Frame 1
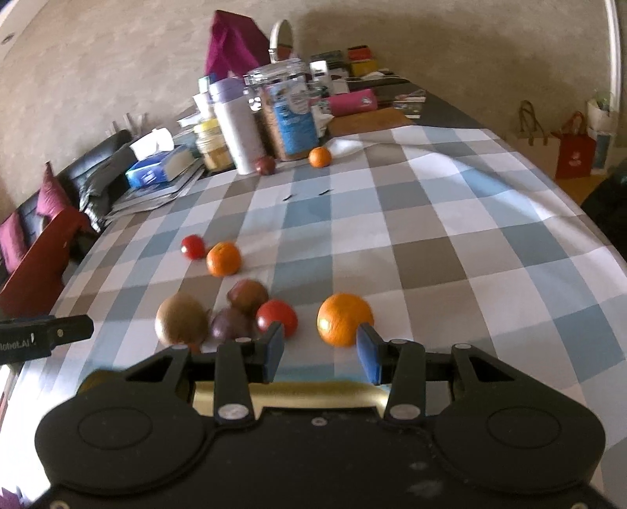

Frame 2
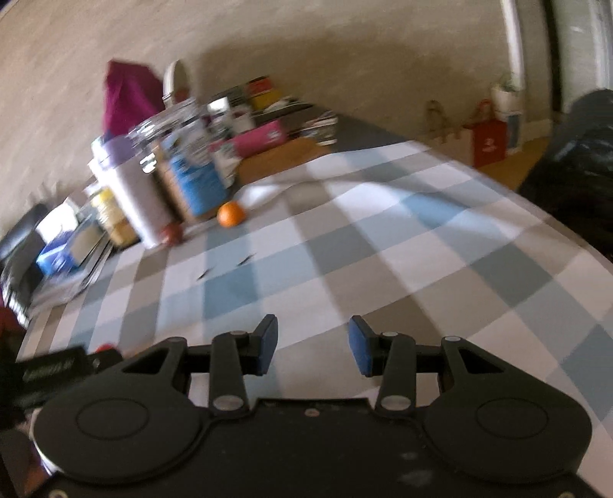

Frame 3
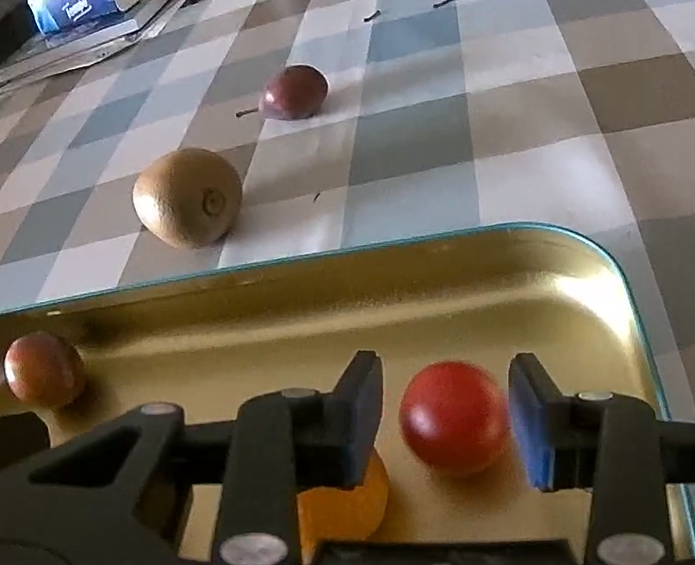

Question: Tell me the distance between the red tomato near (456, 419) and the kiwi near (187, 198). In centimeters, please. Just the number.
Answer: 18.5

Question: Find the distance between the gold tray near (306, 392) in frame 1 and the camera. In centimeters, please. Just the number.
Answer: 17.7

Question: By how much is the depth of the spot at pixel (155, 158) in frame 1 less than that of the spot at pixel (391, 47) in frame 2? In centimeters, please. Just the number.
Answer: 75.6

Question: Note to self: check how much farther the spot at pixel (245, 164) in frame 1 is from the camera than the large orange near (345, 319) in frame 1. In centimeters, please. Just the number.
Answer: 32.5

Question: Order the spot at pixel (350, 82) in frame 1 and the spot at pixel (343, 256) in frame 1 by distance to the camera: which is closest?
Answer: spot at pixel (343, 256) in frame 1

